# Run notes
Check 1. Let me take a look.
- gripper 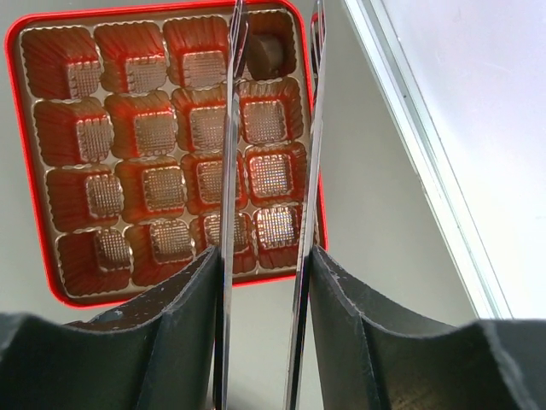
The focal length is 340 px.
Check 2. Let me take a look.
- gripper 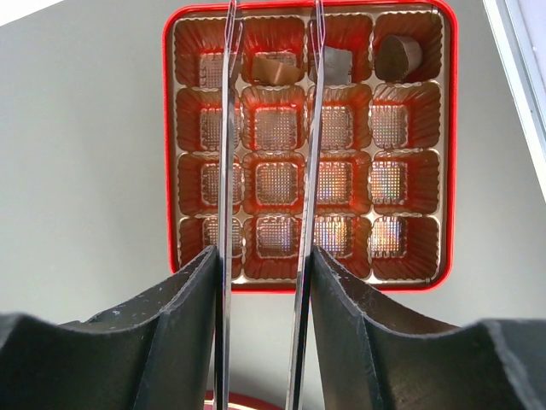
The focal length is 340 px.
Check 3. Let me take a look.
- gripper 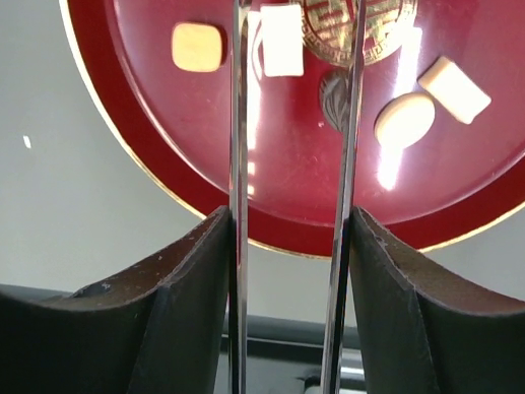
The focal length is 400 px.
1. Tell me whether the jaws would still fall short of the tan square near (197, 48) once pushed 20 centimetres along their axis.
no
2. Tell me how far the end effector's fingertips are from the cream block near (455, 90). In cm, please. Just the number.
12.9
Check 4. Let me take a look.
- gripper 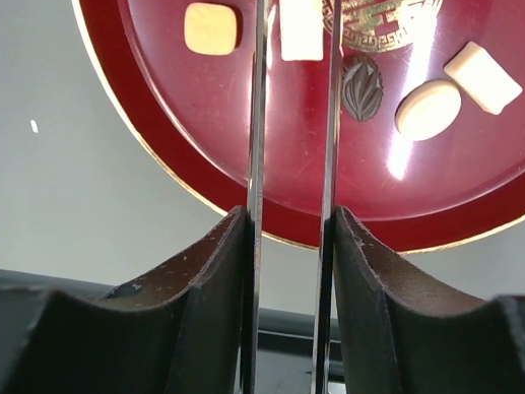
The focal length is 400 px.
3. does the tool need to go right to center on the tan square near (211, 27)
no
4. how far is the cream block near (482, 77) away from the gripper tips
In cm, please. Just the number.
13.0
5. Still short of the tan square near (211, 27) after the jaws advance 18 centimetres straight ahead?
no
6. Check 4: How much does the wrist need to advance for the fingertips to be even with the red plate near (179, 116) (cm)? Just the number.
9.3
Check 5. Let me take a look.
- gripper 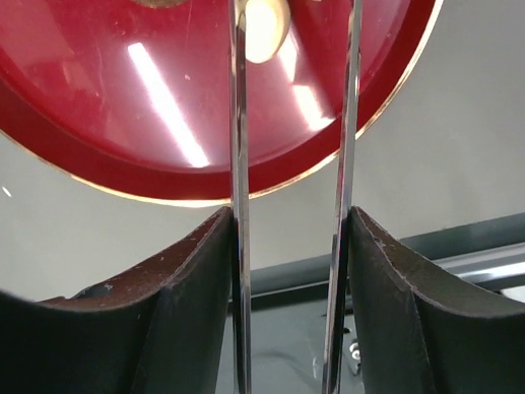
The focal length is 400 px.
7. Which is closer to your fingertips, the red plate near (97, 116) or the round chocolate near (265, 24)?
round chocolate
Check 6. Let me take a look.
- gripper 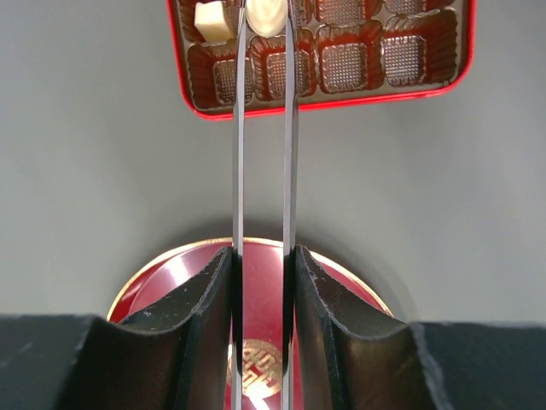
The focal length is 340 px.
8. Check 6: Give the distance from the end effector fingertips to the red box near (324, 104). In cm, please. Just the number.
11.2
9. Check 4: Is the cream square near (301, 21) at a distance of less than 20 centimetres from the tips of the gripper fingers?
yes
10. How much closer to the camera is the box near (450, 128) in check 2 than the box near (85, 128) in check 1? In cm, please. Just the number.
4.8
